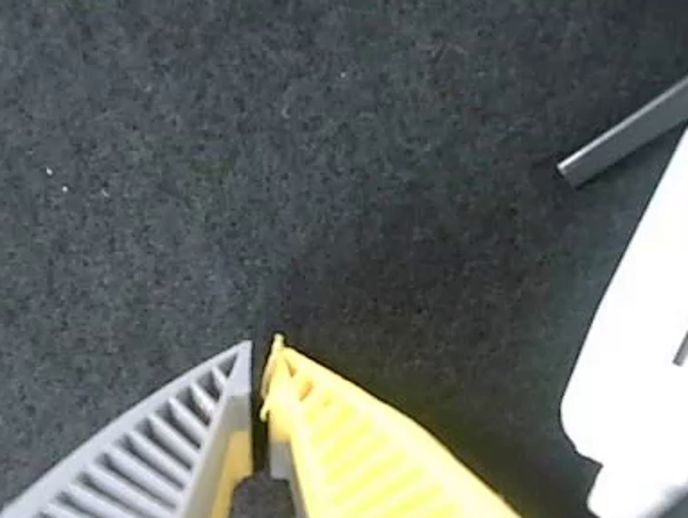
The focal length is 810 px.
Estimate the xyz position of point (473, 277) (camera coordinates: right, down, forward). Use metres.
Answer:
(0.020, 0.003, 0.125)

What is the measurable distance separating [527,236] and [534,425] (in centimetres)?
2.8

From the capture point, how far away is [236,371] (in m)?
0.115

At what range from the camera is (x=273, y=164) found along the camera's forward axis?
5.10 inches

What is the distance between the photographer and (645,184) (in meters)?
0.121

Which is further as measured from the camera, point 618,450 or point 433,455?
point 618,450

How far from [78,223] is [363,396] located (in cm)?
5.8

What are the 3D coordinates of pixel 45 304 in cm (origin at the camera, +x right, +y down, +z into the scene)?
(-5.0, 0.8, 13.6)

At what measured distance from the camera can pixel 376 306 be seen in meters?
0.127

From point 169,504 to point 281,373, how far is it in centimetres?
2.9

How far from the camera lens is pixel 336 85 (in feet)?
0.420

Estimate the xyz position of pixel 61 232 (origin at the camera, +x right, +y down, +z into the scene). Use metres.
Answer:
(-0.047, -0.004, 0.135)

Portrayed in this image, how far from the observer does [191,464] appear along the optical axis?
3.95 inches

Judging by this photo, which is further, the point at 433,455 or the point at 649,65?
the point at 649,65

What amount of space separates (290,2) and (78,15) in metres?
0.037

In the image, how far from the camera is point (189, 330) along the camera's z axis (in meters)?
0.132

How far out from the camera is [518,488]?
0.406 ft

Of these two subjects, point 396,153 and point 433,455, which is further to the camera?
point 396,153

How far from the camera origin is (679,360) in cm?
11.5

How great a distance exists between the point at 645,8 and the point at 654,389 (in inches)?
2.16

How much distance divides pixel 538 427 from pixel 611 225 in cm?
3.2
